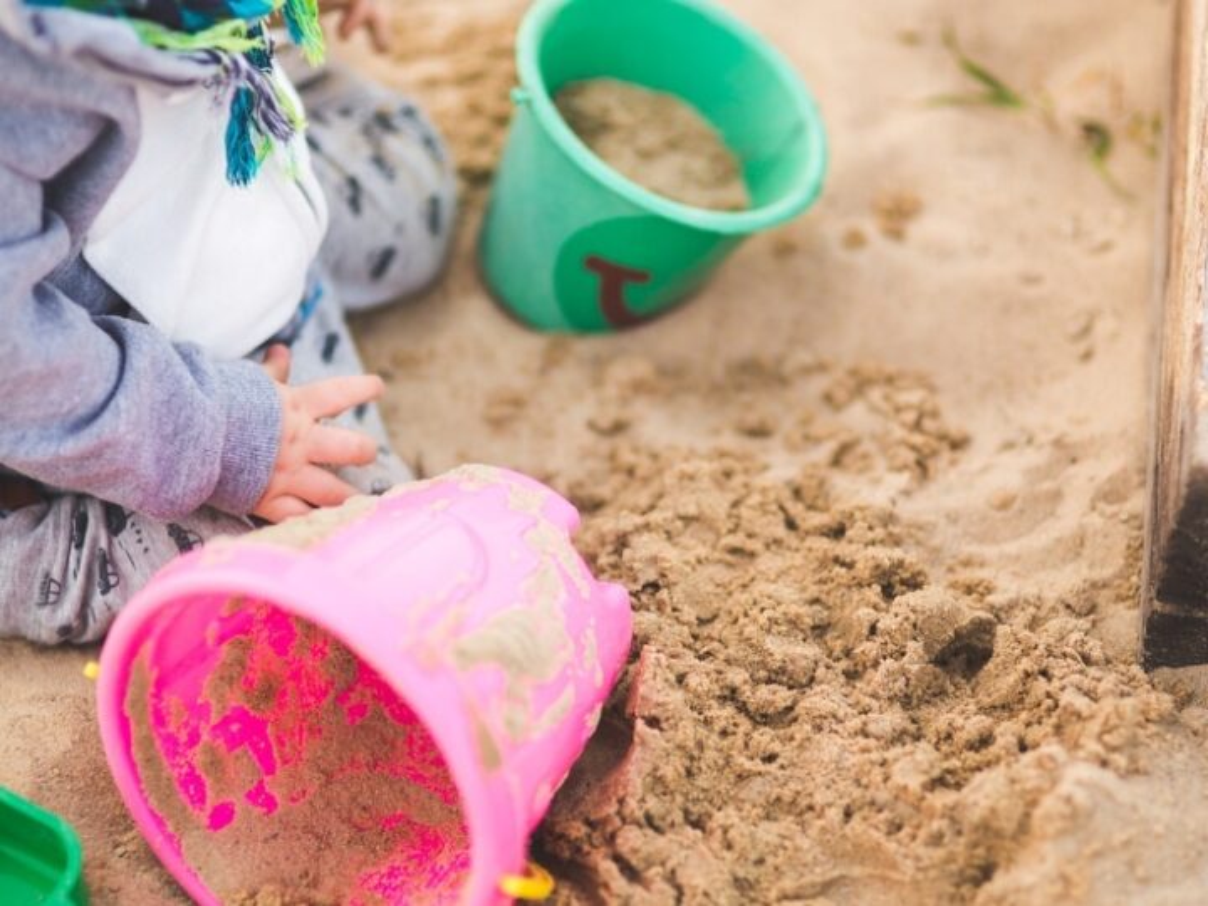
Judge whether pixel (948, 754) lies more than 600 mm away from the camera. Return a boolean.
true
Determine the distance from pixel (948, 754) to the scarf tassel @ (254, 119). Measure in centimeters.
44.9
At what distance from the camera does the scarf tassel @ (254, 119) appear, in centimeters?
101.0
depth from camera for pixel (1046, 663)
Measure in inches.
39.2
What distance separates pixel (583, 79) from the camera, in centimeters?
130.0
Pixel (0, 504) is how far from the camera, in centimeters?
105.7
